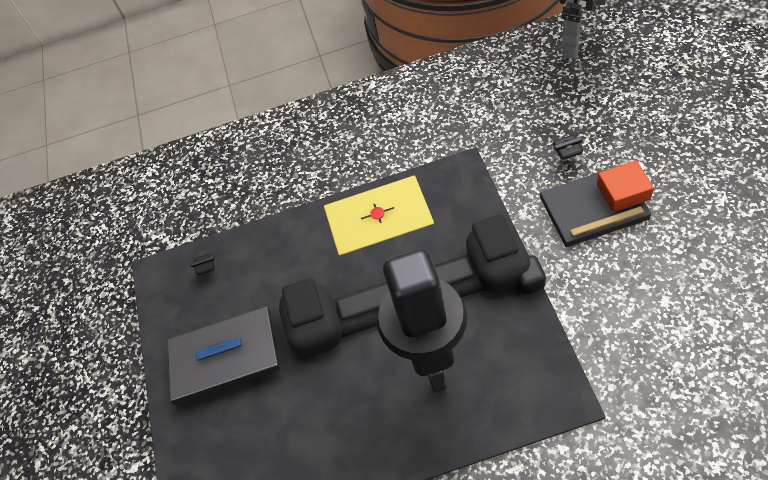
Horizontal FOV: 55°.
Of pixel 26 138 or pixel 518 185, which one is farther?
pixel 26 138

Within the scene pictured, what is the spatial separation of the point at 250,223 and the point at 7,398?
1.309 ft

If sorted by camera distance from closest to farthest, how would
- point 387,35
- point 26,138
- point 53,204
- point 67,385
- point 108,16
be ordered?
1. point 67,385
2. point 53,204
3. point 387,35
4. point 26,138
5. point 108,16

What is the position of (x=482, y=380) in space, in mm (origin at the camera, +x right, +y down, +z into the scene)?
(119, 170, 888)

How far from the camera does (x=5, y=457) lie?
0.937 m

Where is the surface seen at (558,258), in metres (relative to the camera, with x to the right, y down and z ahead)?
(0.230, 0.024, 0.965)

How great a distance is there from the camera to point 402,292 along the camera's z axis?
2.087ft

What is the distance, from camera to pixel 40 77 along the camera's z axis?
8.097 ft

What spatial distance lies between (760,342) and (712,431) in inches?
5.07

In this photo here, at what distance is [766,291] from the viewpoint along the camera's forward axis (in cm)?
89.8

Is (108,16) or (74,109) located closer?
(74,109)

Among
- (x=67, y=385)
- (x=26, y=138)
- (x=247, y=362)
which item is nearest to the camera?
(x=247, y=362)

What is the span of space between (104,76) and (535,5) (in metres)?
1.435

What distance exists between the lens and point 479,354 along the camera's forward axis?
906 mm

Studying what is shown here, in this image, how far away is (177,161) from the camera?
115.6 centimetres

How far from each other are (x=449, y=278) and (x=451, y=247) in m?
0.070

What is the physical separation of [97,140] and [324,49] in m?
0.763

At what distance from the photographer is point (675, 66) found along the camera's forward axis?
1103 mm

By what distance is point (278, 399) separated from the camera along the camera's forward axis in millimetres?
915

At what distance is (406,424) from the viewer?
0.874 meters

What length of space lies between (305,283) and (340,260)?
0.308 feet

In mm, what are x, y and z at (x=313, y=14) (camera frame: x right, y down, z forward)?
(-234, -747, 2425)

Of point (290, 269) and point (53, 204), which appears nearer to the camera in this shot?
point (290, 269)
